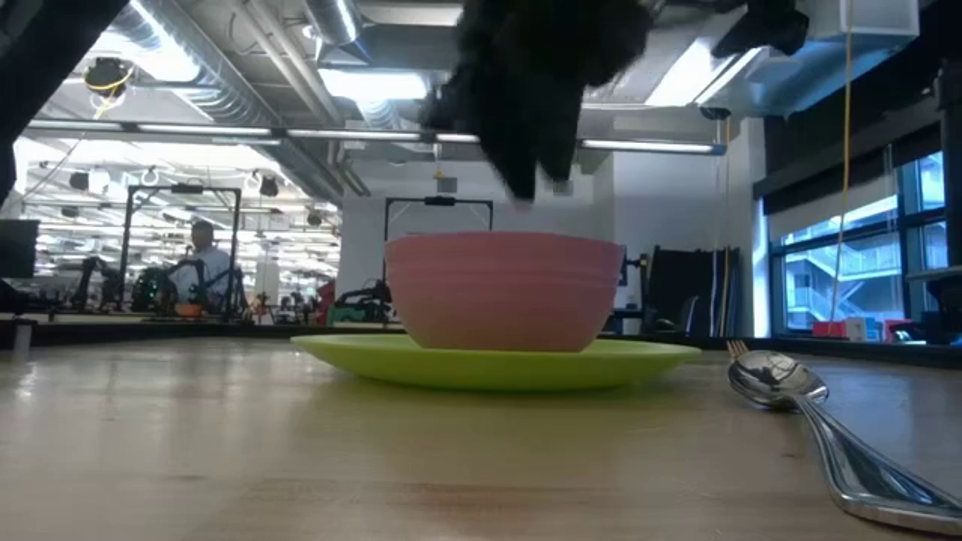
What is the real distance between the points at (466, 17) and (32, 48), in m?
0.32
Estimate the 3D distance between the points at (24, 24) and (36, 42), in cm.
1.3
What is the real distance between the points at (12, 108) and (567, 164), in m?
0.41
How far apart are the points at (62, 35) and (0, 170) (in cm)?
11.8
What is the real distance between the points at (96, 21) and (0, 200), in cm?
16.3
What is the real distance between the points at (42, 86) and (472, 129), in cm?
34.2
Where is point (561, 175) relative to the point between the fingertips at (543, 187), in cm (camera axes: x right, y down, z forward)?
0.7, -0.3, -1.5
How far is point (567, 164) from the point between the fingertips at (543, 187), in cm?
1.9
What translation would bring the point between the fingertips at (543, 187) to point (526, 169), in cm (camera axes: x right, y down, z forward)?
-0.7, -1.2, 1.5
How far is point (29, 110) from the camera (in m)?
0.37
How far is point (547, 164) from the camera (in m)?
0.24
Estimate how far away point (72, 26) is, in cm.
35.6
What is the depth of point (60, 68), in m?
0.37
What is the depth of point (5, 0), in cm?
34.3
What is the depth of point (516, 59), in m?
0.23
